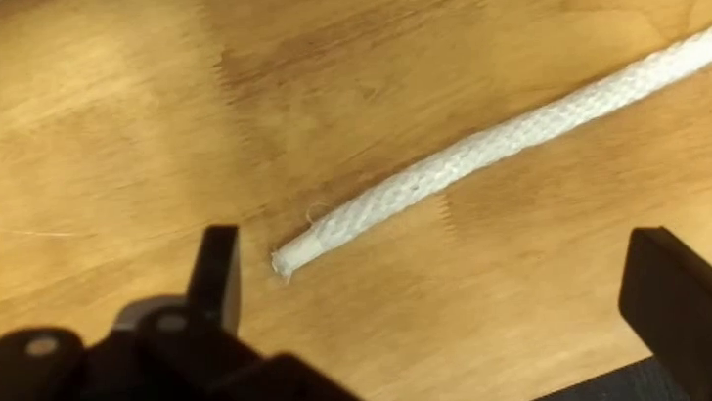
Pixel <575, 356> is how far from the camera (centimetres)? Roughly is fine. 39 cm
Work out which of pixel <86, 156> and pixel <682, 302> is closer to the camera. pixel <682, 302>
Can you tell how far pixel <559, 285> is from the camera (centimetres)? Roughly is fine. 38 cm
What distance is pixel <434, 35> from the camera at (centimetres)? Roughly is fine. 35 cm
What's the camera's distance to pixel <434, 195> (centimetres)? Roughly is fine. 36 cm
